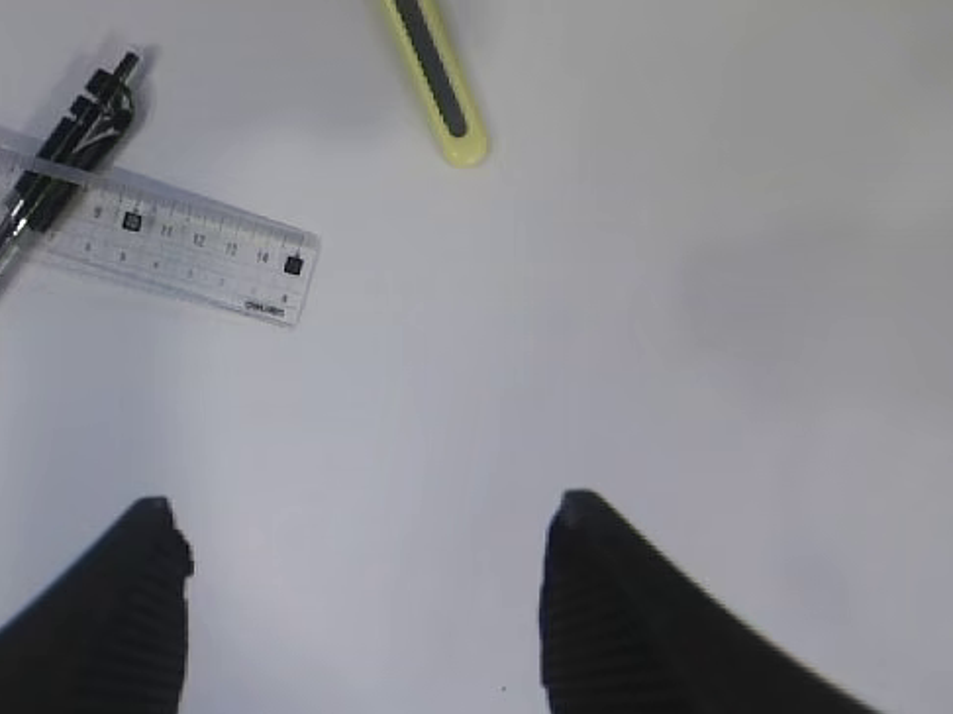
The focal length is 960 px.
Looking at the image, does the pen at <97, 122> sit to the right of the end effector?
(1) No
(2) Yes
1
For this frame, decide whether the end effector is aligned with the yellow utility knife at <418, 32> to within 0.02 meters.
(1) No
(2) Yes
1
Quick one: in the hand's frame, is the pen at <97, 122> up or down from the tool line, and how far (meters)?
Up by 0.010 meters.
